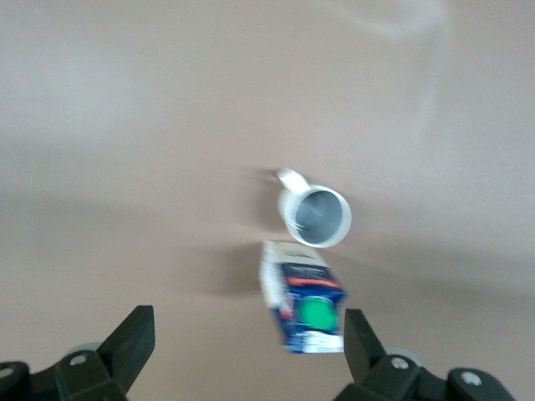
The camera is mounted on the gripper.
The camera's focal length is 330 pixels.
Prompt: How far forward of the tool tip is the cup at <316, 215>, along the tool axis (inches)? Roughly is fine. Format: JSON
Response: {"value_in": 14}

Prompt: Check: the milk at <305, 305> lies to the left of the end effector? Format: JSON
Response: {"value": false}

Prompt: Tell me if the cup at <316, 215> is further right than the fingers. Format: JSON
Response: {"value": true}

Prompt: the depth at the milk at <305, 305> (inches)? Roughly is fine. Format: JSON
Response: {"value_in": 13}

